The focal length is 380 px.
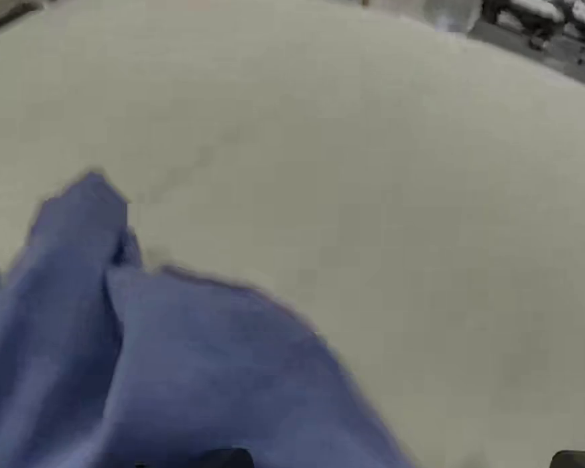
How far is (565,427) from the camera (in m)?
0.11

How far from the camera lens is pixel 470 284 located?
6.50 inches

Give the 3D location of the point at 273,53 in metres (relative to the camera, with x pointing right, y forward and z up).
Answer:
(-0.029, 0.389, 0.194)

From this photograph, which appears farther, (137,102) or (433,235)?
(137,102)

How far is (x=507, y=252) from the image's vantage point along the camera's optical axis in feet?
0.59

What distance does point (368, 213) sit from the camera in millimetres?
202

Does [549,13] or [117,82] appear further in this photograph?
[549,13]

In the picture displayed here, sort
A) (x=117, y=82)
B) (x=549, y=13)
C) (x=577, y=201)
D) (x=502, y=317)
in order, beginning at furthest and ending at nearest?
(x=549, y=13)
(x=117, y=82)
(x=577, y=201)
(x=502, y=317)

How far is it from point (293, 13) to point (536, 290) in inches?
21.45

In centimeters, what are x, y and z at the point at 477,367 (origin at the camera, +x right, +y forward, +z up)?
(7.4, 13.4, -5.4)

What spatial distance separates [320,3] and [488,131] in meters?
0.47

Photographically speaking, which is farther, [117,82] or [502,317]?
[117,82]

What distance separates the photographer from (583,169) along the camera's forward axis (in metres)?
0.25

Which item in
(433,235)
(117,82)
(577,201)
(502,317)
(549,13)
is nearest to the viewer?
(502,317)

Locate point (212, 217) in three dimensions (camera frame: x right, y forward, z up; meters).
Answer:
(-0.043, 0.201, 0.009)

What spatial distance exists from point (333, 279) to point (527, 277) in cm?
10.1

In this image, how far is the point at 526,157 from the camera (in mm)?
255

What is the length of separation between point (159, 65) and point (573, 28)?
14.258ft

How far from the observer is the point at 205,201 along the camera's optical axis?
0.21 m

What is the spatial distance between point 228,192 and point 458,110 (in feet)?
0.72

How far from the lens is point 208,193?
215 millimetres

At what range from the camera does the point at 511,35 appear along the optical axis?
2512 mm

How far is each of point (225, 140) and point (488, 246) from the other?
18.0 cm
